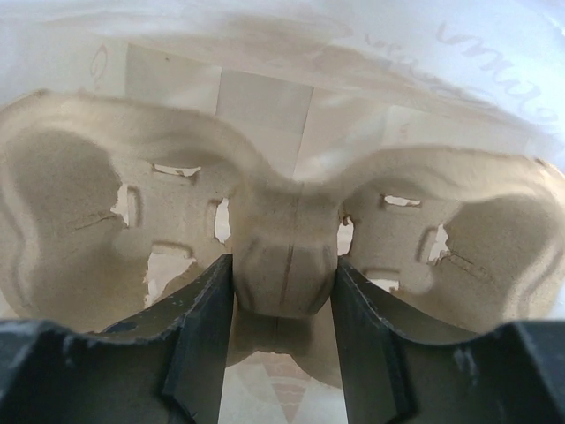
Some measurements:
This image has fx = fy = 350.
Q: From the camera's point of view, is pixel (38, 212) more than 19 centimeters away? Reply YES or NO.
A: NO
Q: dist pixel (247, 117) to pixel (323, 212)? Tell me briefly.
A: Straight line: 13.5 centimeters.
Q: What distance is pixel (247, 117) from the camera at? Tell me briefly.
A: Around 23.5 centimeters.
Q: Compare the depth of pixel (261, 62) and pixel (143, 187). Which is farther? Tell me briefly.
A: That would be pixel (261, 62).
Q: What's the depth of pixel (3, 148) in this frame? Tell me briefly.
A: 10.8 centimeters or so.
Q: between pixel (262, 87) and pixel (323, 212) which is further from camera
Tell me briefly.
A: Farther: pixel (262, 87)
